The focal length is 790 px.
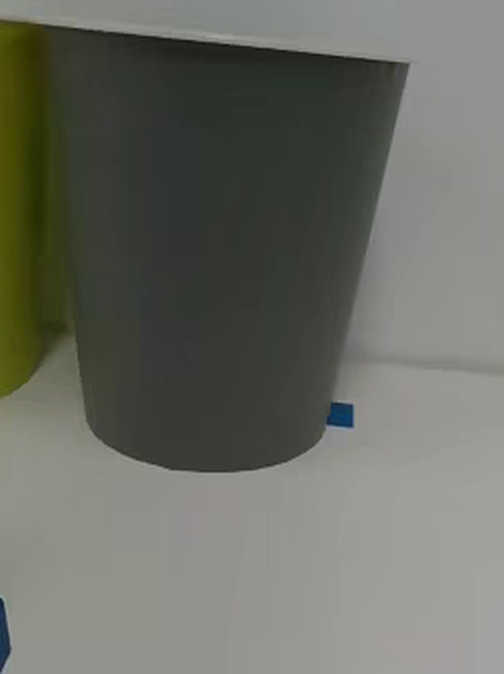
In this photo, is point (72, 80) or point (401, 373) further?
point (401, 373)

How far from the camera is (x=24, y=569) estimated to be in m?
0.354

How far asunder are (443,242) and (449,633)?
34.4 cm

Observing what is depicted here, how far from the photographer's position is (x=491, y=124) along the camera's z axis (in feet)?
1.864

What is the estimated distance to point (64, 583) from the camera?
34.7cm

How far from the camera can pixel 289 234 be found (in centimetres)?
39.7

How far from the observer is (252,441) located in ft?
1.470

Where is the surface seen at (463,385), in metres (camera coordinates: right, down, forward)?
(0.165, 0.039, 0.607)

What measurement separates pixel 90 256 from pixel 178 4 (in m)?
0.227

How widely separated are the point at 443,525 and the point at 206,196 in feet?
0.697

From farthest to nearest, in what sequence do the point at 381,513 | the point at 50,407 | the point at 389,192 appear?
the point at 389,192 > the point at 50,407 > the point at 381,513

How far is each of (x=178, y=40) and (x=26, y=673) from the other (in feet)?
0.872

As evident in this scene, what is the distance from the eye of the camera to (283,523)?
1.331 feet

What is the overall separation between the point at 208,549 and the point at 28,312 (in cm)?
23.4

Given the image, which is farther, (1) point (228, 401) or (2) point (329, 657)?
(1) point (228, 401)

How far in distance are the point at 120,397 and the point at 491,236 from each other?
1.046 ft

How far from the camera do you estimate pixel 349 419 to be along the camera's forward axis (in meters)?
0.529

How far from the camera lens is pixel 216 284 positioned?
0.402 metres

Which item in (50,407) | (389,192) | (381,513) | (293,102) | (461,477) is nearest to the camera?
(293,102)

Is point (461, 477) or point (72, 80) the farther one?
point (461, 477)

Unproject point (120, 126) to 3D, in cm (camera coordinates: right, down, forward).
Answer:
(-6.1, -9.7, 37.5)

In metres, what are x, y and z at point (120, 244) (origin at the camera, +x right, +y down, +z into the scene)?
(-0.066, -0.046, 0.404)

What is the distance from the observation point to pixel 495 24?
1.781 feet
